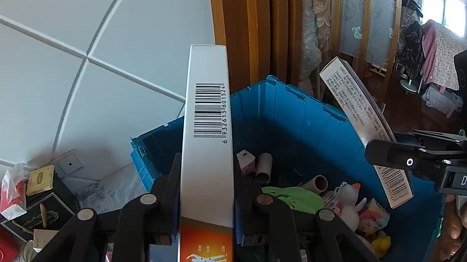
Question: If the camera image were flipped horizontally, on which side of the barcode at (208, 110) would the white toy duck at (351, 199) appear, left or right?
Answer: left

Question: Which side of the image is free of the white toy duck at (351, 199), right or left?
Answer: left

